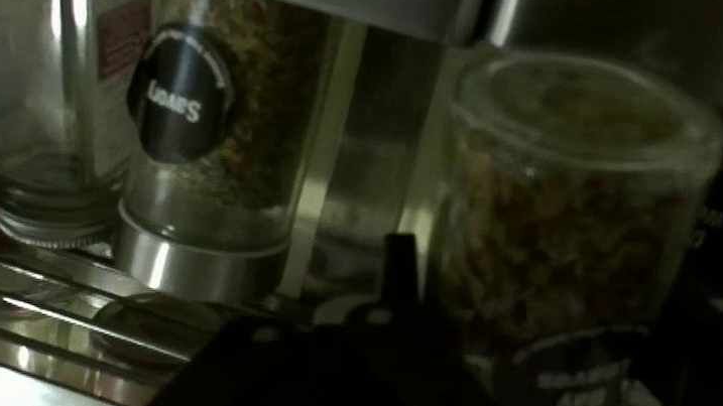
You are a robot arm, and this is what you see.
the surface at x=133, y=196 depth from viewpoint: 6.9 inches
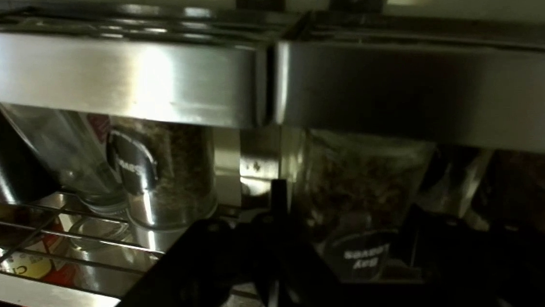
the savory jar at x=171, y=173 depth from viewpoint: 5.7 inches
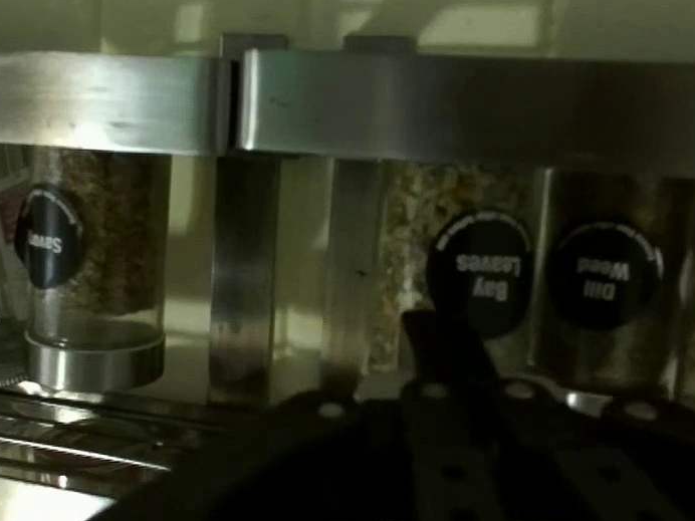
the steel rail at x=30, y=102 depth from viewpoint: 7.6 inches
